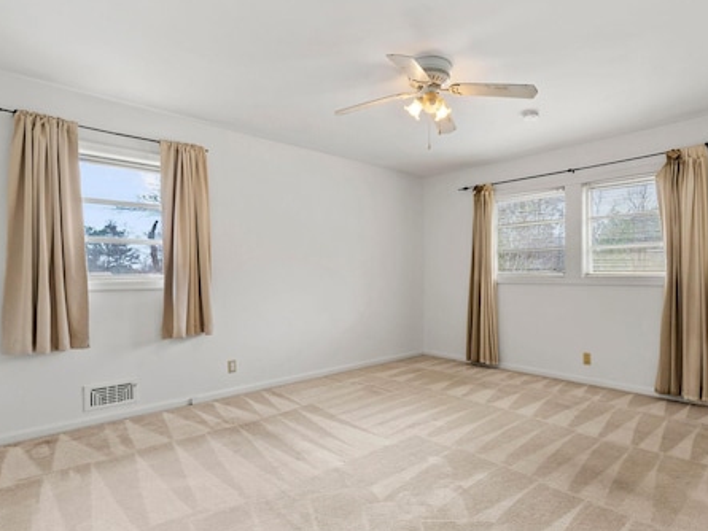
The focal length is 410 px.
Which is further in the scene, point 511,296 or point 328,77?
point 511,296

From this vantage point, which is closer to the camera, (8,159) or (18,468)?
(18,468)

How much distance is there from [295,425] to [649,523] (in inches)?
95.6

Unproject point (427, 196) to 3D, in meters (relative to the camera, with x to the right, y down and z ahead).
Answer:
(1.12, -1.02, 5.99)

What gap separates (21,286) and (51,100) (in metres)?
1.41

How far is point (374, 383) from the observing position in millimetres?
4434

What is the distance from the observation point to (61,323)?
10.6 feet

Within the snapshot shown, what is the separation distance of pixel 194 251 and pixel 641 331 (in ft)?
14.3

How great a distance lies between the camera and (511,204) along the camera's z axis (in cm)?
501

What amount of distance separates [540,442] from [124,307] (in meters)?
3.46

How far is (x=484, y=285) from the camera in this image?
4.99 m

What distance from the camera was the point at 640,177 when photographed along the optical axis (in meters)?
3.83

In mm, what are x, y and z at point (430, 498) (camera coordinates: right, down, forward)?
(419, 1249, 2103)

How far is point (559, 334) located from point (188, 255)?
395 centimetres

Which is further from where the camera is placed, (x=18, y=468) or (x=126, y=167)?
(x=126, y=167)

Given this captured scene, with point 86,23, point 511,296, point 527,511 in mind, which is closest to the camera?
point 527,511

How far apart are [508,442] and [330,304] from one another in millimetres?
2722

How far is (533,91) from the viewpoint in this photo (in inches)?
94.5

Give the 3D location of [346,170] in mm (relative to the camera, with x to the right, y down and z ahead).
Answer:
(-63, -1180, 5171)

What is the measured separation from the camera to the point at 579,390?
3.91 m

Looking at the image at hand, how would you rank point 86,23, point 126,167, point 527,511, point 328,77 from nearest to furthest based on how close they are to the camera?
point 527,511
point 86,23
point 328,77
point 126,167

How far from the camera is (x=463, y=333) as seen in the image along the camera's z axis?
544 centimetres

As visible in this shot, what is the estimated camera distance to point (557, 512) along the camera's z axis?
1895 millimetres
